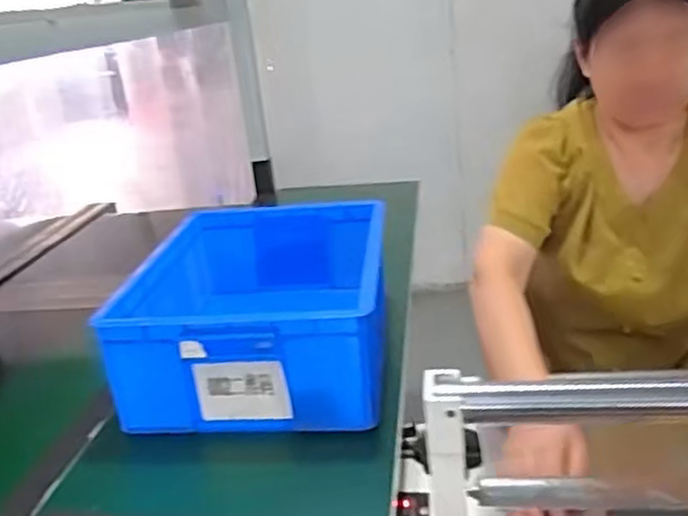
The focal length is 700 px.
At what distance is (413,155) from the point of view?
279.4 centimetres

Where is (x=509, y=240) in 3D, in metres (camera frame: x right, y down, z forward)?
(0.225, -0.024, 0.969)

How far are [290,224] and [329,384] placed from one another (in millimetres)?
397

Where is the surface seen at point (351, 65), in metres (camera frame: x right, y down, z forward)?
(0.026, -0.724, 2.651)

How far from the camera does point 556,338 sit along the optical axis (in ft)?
3.626

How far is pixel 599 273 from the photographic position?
101.2 centimetres

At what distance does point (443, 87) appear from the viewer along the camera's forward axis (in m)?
2.647

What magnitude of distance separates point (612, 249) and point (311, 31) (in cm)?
183.4

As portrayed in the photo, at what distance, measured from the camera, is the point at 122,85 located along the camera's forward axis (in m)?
2.664

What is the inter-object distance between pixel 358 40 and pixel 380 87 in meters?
0.198

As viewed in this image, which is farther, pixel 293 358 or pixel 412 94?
pixel 412 94

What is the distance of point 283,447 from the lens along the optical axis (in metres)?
0.784

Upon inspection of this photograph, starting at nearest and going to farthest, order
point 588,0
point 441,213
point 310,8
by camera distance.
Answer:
point 588,0 → point 310,8 → point 441,213

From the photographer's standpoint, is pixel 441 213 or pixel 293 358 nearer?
pixel 293 358

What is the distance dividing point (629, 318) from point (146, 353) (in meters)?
0.673

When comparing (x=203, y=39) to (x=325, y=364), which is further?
(x=203, y=39)

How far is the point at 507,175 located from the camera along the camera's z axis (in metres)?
1.051

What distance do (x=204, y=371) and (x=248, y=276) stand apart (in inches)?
14.23

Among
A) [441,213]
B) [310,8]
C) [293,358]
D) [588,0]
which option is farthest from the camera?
[441,213]

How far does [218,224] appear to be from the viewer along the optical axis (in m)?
1.090

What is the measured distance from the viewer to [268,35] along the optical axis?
101.21 inches

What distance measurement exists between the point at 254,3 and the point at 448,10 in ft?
2.289

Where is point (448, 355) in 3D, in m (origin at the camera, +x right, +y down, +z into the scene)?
(0.259, 0.244, 1.765)
